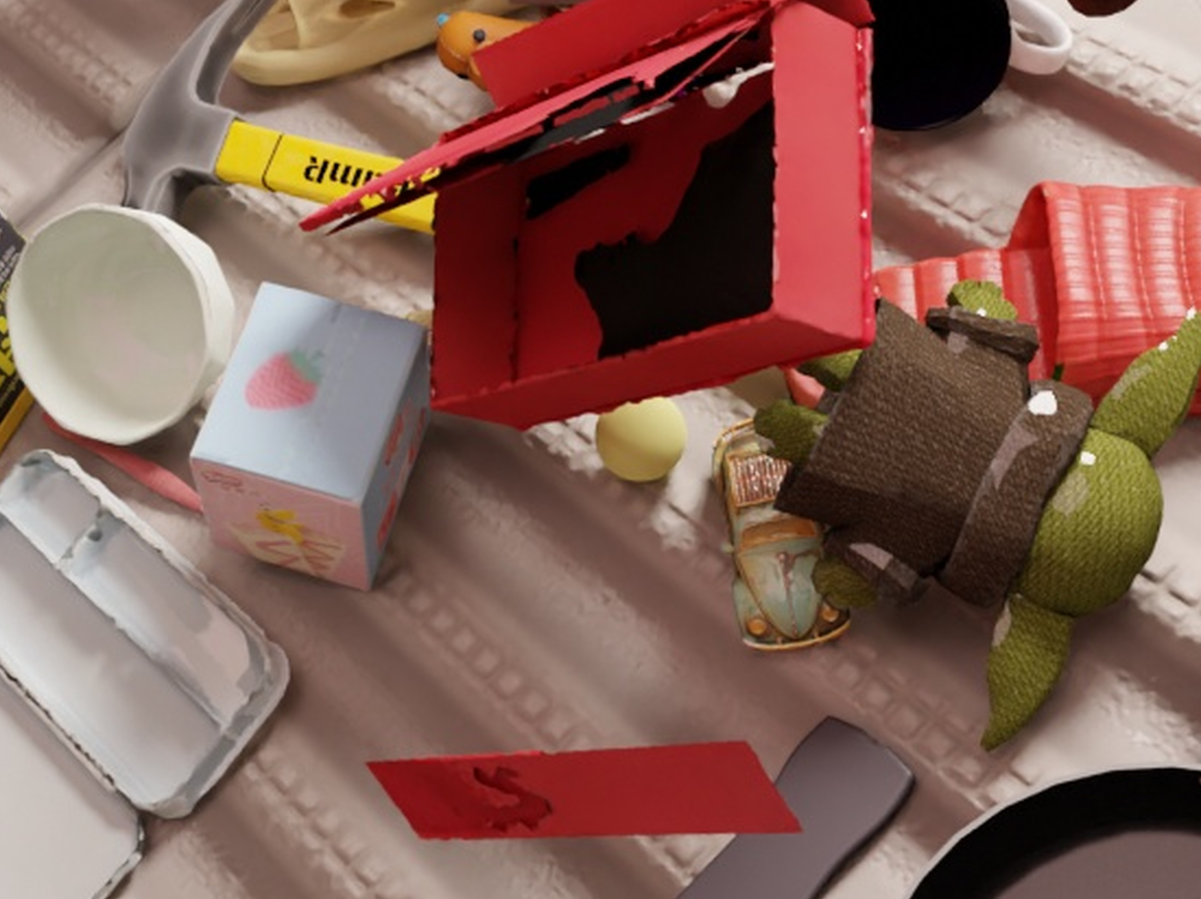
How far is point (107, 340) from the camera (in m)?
0.959
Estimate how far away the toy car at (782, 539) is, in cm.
82.1
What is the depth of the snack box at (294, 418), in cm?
88.4
